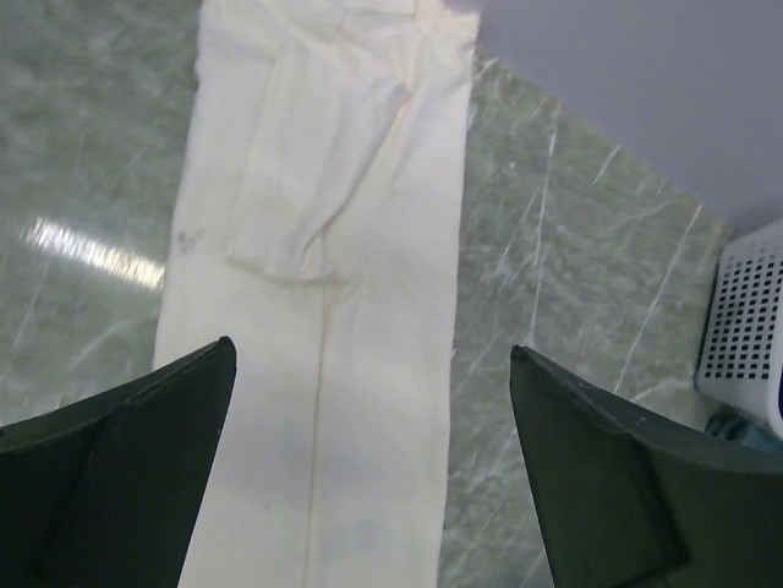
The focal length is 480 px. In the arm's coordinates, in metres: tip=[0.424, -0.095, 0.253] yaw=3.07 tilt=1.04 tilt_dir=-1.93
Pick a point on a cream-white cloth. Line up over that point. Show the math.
Cream-white cloth: at (313, 235)
Where the gripper would land: (249, 346)
Offset right in the image: about 0.047 m
Offset up in the image: about 0.089 m
Image right, in the arm's axes = (cos(yaw), sin(yaw)) = (cos(3.07), sin(3.07)) = (-0.997, 0.072)
Image up, in the arm's axes = (-sin(yaw), cos(yaw)) = (-0.072, -0.997)
Move = offset right * image right + offset up * image up = 0.047 * (-0.997, 0.072) + 0.089 * (-0.072, -0.997) = (-0.053, -0.085) m
New position = tip + move = (0.424, -0.095) + (-0.053, -0.085) = (0.371, -0.180) m
Length of the move = sqrt((-0.053)^2 + (-0.085)^2) = 0.100 m
Lined up before moving (within 0.02 m)? 0.100 >= 0.02, so no
